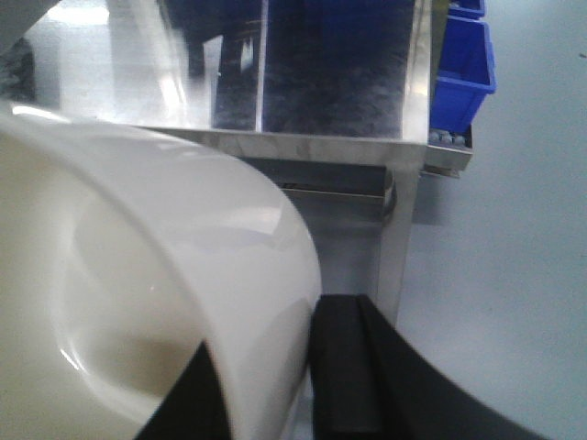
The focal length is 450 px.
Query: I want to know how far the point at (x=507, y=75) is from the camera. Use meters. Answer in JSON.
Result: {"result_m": 1.789}
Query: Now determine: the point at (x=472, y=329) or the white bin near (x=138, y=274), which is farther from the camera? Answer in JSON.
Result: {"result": "point at (x=472, y=329)"}
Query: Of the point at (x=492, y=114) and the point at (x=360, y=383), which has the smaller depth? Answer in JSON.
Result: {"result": "point at (x=360, y=383)"}
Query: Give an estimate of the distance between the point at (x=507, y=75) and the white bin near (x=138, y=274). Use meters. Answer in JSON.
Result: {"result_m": 1.925}
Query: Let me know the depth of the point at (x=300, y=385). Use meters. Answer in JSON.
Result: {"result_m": 0.106}
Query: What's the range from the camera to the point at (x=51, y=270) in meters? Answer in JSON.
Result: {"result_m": 0.164}
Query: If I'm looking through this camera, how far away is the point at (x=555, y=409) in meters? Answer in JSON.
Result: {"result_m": 1.007}
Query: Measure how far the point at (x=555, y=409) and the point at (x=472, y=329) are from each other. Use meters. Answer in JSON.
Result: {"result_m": 0.233}
